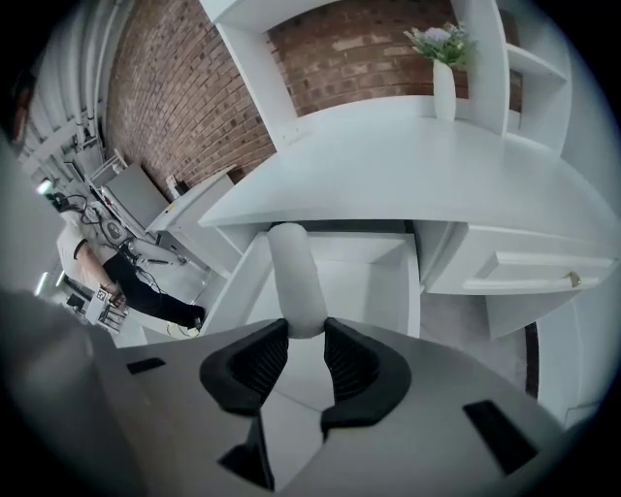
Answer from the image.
Depth difference? the spot at (333, 123) vs. the spot at (391, 294). Use inches.

9.9 inches

Check which of the open desk drawer @ (375, 291) and the small white cylinder @ (293, 277) is farther from the camera.

the open desk drawer

Give me the range from the camera to the spot at (230, 150). Use inches.

31.6 inches

